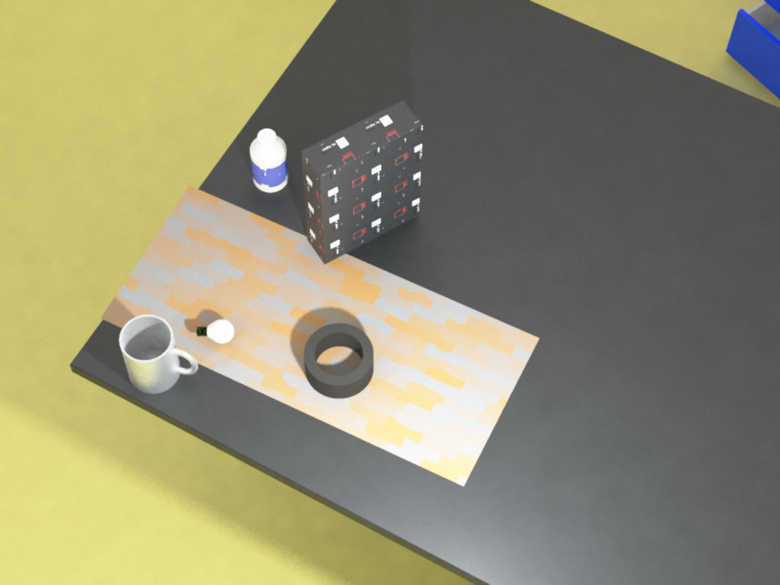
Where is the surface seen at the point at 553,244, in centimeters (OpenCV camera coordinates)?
(27.0, -7.9, 267.4)

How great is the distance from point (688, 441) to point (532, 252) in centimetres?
40.9

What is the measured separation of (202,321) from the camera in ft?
8.517

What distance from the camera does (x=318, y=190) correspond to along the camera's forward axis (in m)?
2.469

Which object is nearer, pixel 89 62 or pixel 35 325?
pixel 35 325

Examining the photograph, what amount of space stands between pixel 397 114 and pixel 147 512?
1.158 metres

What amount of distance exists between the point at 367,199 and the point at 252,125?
0.336 m

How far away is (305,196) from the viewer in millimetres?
2550

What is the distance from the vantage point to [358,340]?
8.295 feet

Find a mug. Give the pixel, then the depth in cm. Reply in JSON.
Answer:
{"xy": [152, 354], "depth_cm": 256.3}

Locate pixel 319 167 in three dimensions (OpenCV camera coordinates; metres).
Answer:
(-0.106, -0.189, 2.431)

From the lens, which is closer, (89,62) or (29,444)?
(29,444)

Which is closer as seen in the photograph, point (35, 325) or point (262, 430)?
point (262, 430)

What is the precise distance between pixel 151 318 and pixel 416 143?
489 millimetres

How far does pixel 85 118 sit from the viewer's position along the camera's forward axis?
3.712 meters

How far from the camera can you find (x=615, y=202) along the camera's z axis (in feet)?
8.909

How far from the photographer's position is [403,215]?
2669mm

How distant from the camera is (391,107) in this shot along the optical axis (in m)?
2.486
